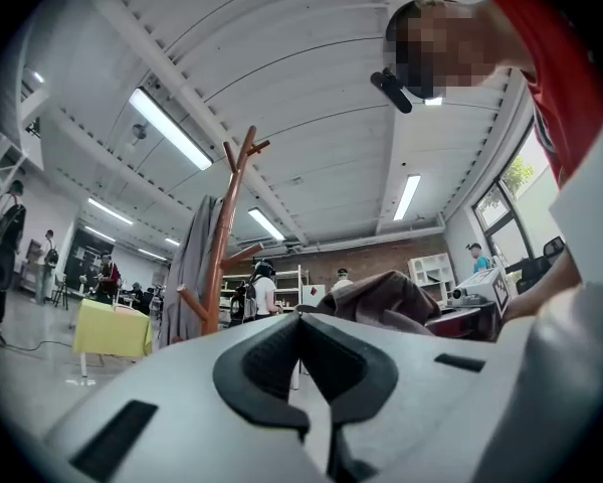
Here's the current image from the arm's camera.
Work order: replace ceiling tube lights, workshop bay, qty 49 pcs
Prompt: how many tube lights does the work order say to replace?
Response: 49 pcs

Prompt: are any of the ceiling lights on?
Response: yes, several are lit

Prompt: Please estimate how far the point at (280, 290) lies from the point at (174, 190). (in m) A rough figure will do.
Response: 3.1

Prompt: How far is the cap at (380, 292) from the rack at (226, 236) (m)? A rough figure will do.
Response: 0.3

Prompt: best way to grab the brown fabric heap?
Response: pinch a raised fold and lift

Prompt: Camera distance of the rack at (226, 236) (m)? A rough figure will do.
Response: 0.3

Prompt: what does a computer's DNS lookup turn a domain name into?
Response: an IP address

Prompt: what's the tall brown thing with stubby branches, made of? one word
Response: wood

